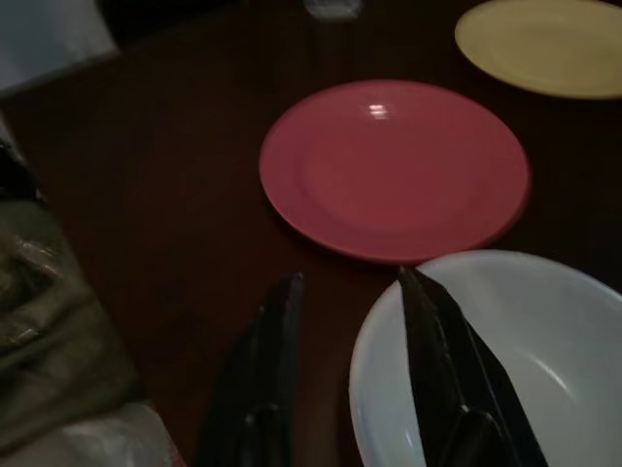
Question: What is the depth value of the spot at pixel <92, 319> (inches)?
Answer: 23.6in

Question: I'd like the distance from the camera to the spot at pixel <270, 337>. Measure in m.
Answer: 0.081m

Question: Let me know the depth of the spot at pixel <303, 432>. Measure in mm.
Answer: 208mm

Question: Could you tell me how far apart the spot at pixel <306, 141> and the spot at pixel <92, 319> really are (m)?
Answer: 0.473m

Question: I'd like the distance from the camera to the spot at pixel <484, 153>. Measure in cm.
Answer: 32.1cm

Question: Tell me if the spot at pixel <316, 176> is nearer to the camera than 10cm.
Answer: No

